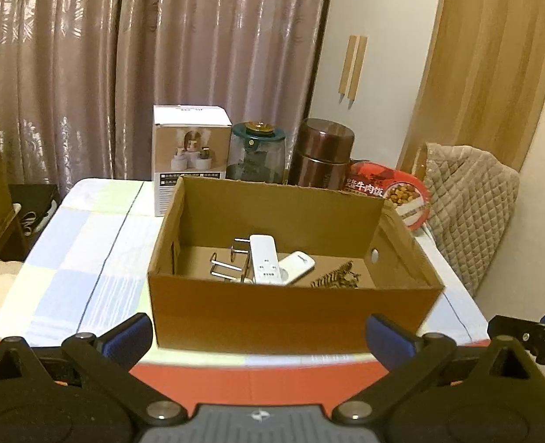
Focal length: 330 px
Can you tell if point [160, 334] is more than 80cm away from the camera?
no
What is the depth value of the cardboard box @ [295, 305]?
about 32.9cm
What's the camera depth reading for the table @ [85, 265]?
about 45.0cm
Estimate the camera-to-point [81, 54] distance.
about 113.9cm
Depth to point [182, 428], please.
about 5.2cm
